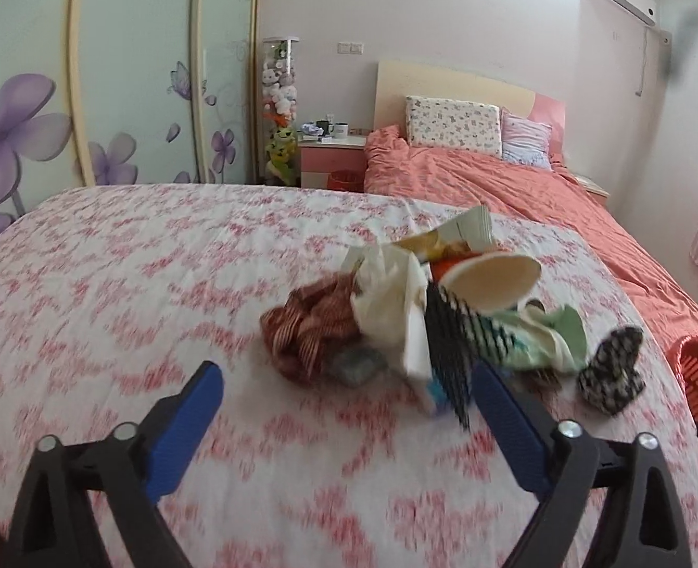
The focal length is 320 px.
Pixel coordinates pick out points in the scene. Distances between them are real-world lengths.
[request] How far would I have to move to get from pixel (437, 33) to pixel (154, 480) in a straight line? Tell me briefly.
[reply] Straight line: 2.48 m.
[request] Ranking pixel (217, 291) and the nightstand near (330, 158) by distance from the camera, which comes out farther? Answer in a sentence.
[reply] I'd go with the nightstand near (330, 158).
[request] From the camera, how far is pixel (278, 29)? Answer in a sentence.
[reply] Pixel (278, 29) sits about 1.68 m away.
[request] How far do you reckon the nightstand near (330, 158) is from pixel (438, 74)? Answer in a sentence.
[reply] That's roughly 0.97 m.
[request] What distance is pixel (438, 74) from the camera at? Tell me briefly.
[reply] Close to 1.78 m.
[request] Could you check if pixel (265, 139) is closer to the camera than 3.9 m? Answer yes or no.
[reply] yes
